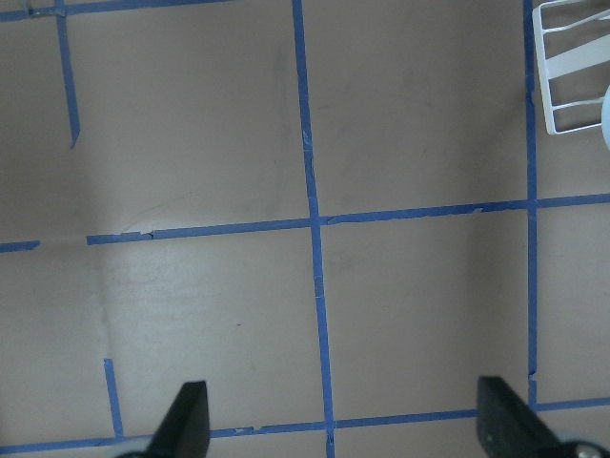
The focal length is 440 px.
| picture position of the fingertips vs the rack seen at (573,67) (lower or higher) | Lower. |
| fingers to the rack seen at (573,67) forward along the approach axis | 26.4 centimetres. |
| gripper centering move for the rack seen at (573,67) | 23.5 centimetres to the right, 18.5 centimetres up. |
